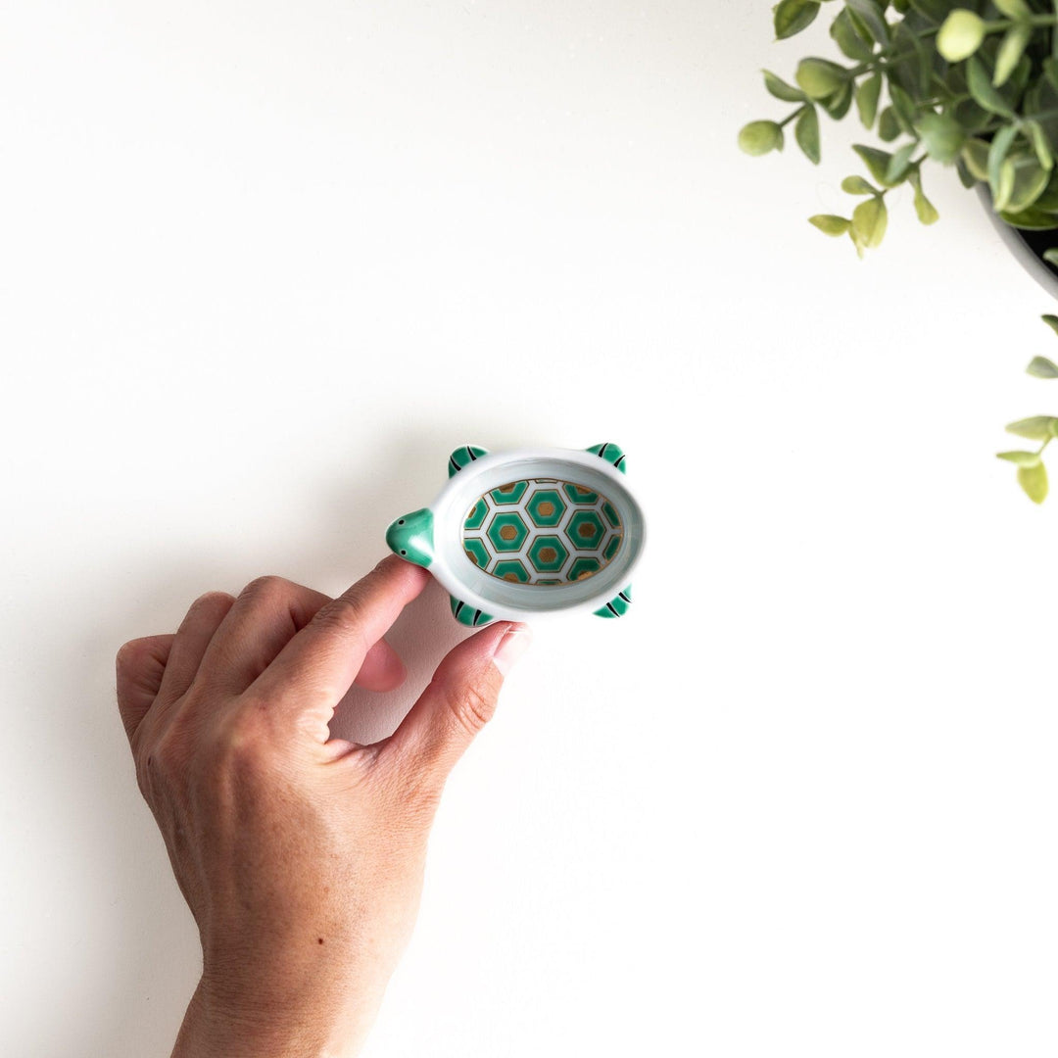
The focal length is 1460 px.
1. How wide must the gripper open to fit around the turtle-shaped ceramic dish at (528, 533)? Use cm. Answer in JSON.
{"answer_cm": 5.0}
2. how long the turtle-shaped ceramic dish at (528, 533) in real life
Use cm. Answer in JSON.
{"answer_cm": 7.8}
